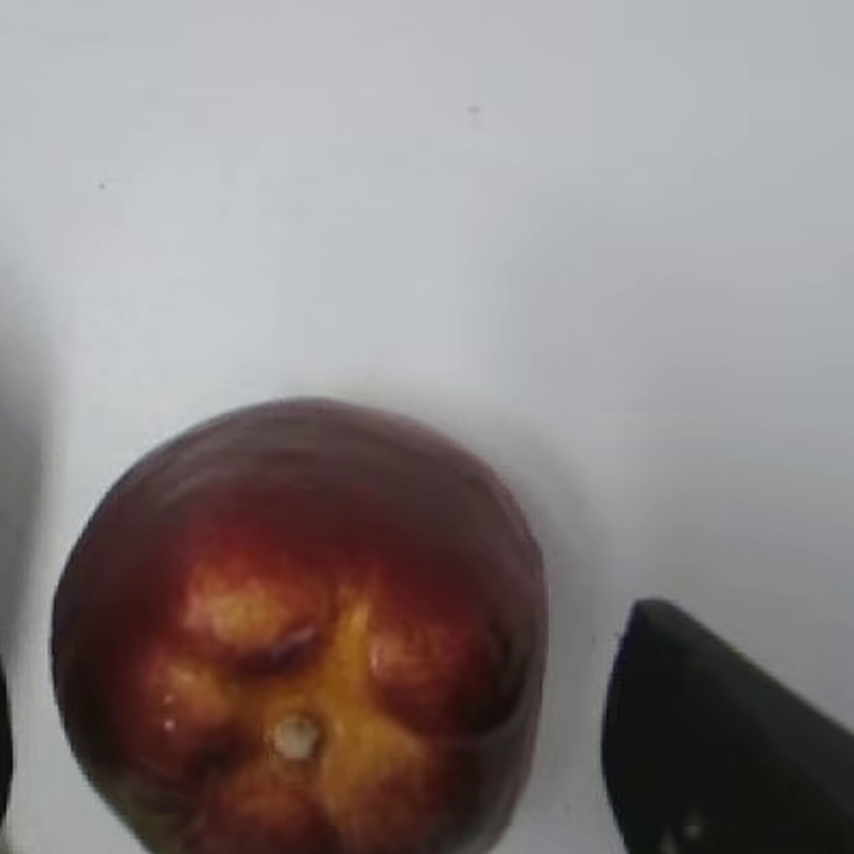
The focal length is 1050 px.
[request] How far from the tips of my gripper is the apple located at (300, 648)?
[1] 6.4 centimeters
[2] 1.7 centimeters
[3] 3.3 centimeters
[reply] 2
